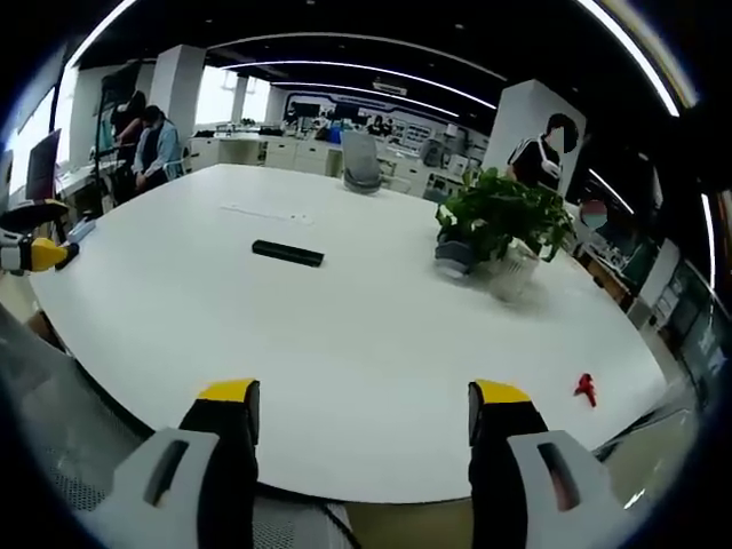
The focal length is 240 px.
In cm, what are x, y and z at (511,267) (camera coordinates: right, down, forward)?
(33.6, -1.6, 47.7)

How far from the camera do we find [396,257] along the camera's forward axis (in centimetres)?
57.2

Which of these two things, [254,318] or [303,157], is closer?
[254,318]

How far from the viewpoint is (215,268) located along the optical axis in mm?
388

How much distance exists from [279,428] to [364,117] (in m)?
5.825

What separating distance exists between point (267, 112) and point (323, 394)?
22.882 ft

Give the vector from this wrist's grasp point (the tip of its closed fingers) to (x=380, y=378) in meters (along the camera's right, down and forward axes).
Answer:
(0.009, 0.078, 0.163)

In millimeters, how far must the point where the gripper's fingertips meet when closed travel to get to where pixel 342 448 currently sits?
151

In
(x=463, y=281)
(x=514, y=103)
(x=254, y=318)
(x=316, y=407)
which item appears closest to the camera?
(x=316, y=407)

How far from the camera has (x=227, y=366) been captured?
0.246 meters

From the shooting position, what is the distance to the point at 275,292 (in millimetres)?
379

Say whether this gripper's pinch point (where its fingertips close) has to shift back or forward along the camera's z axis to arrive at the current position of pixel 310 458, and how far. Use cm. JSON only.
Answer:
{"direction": "forward", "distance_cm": 5.9}

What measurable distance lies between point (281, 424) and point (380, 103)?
6.152m

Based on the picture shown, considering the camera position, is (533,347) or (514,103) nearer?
(533,347)

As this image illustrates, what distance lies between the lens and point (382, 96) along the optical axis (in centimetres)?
458.1

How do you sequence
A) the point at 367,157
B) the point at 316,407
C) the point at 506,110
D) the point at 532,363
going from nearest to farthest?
the point at 316,407 < the point at 532,363 < the point at 367,157 < the point at 506,110

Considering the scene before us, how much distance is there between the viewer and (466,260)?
20.52 inches

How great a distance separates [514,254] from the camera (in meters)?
0.462

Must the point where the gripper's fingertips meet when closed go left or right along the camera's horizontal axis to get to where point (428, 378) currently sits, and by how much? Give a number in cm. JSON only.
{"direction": "right", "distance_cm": 7.8}

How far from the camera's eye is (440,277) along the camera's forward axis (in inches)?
21.33

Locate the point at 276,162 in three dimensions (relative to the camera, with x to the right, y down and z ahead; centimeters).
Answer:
(-107.7, -136.4, 259.6)

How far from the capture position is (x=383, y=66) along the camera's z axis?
3382 mm

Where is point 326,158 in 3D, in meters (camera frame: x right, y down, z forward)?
(-0.431, -1.326, 2.517)

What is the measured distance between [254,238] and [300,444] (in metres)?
0.438

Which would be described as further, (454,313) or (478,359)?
(454,313)

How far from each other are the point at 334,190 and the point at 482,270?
2.115 ft

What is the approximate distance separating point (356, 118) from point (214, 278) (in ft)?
18.195
